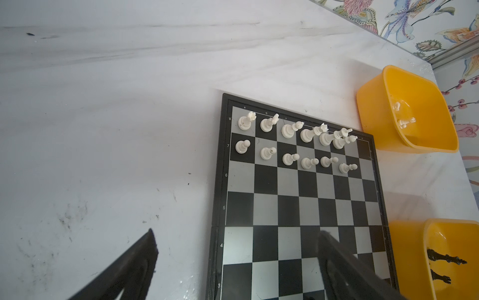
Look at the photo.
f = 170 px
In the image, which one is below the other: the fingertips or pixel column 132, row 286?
pixel column 132, row 286
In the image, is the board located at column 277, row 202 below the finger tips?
no
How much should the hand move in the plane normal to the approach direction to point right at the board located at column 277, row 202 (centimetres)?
right 5.5 cm, down 7.7 cm
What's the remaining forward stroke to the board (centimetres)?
~10.7 cm
